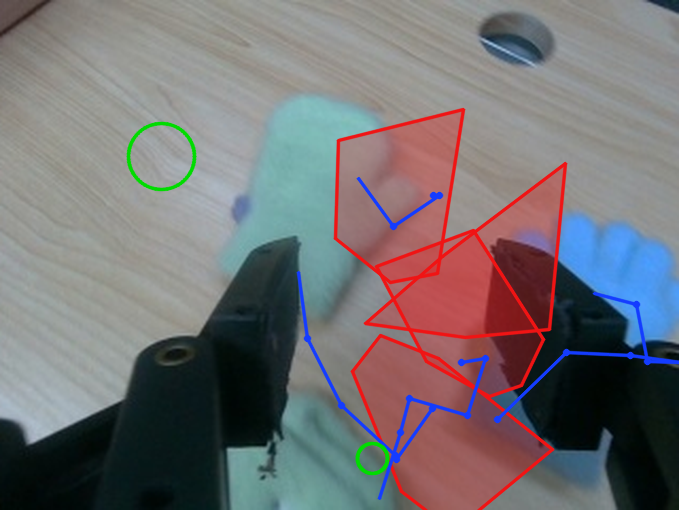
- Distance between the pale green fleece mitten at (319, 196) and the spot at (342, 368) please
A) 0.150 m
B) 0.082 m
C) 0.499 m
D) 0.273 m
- B
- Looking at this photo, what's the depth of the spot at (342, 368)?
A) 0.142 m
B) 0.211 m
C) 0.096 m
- B
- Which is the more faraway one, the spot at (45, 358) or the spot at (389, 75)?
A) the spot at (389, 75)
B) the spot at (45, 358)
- A
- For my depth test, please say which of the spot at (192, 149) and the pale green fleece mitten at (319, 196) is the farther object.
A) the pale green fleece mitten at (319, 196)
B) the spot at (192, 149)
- B
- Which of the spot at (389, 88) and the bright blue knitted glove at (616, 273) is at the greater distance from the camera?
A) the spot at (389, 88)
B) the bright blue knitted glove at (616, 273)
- A
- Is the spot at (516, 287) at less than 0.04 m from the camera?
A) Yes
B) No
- B
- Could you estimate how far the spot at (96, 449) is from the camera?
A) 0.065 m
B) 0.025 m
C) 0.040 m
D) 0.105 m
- A
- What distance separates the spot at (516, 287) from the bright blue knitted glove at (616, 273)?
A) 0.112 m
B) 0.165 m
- B
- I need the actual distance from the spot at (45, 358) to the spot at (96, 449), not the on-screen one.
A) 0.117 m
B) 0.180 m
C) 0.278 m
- B
